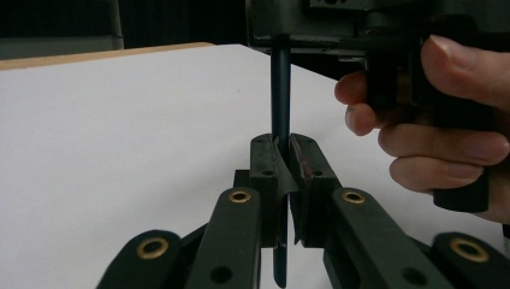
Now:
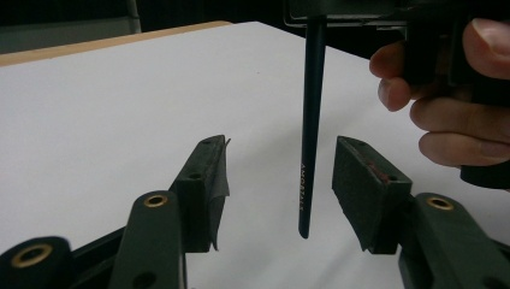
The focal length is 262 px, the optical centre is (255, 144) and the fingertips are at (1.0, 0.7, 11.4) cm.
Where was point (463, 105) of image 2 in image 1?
[426, 129]
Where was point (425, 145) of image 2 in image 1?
[395, 171]
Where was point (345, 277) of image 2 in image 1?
out of view
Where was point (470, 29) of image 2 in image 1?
[429, 43]
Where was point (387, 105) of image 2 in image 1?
[354, 129]
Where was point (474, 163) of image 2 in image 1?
[443, 185]
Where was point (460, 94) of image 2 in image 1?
[421, 120]
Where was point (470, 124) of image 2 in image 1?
[435, 146]
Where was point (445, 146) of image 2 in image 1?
[414, 170]
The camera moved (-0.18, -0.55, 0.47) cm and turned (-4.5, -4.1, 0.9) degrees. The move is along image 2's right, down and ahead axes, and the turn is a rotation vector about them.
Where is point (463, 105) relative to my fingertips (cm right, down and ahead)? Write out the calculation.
In image 1: (426, 129)
Lens distortion: small
With the camera's turn undone = (426, 129) rotated by (4.5, 4.1, -0.9) degrees = (455, 104)
Disparity in x = 455 - 463 = -8 px, too small to triangulate
Depth by eye ≈ 13.0 cm
Right of the camera ≈ 10.5 cm
Down from the camera ≈ -2.0 cm
Offset = (right, down, depth) - fingertips = (10.5, -2.0, 13.0) - (1.0, 0.7, 11.4) = (9.5, -2.7, 1.6) cm
Between the fingers? no
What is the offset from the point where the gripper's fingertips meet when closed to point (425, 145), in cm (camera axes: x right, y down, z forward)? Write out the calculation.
In image 1: (395, 171)
Lens distortion: small
With the camera's turn undone = (395, 171) rotated by (4.5, 4.1, -0.9) degrees = (420, 149)
Disparity in x = 420 - 425 = -5 px, too small to triangulate
Depth by eye ≈ 14.8 cm
Right of the camera = (x - centre x) × depth / focal length = (425 - 255) × 14.8 / 262 = 9.6 cm
Down from the camera = (y - centre y) × depth / focal length = (145 - 144) × 14.8 / 262 = 0.1 cm
Offset = (right, down, depth) - fingertips = (9.6, 0.1, 14.8) - (1.0, 0.7, 11.4) = (8.6, -0.6, 3.4) cm
Between the fingers? no
